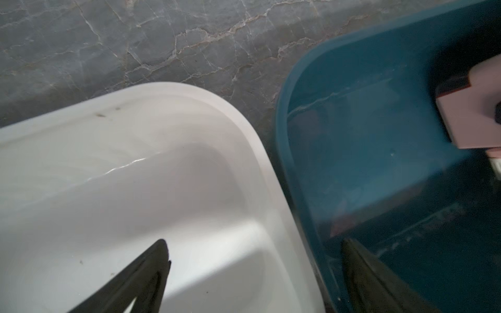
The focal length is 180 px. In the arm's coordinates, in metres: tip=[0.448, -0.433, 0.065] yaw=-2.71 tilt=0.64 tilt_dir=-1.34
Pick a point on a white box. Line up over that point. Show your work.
White box: pixel (135, 163)
Where the gripper would land: (244, 228)
Offset right in the picture: about -0.083 m
Offset up in the picture: about 0.048 m
Picture right, in the arm's axes = (cos(yaw), sin(yaw)) = (cos(-2.71), sin(-2.71)) = (-0.908, -0.418)
Picture up, in the arm's axes = (-sin(yaw), cos(yaw)) = (0.418, -0.908)
Move = offset right * picture right + offset up * picture up = -0.083 * (-0.908, -0.418) + 0.048 * (0.418, -0.908) = (0.095, -0.009) m
New position = tip + move = (0.448, -0.433) + (0.095, -0.009) = (0.543, -0.442) m
Distance to move = sqrt(0.095^2 + (-0.009)^2) = 0.095 m
Lined up before the move (within 0.02 m)? 0.095 >= 0.02, so no
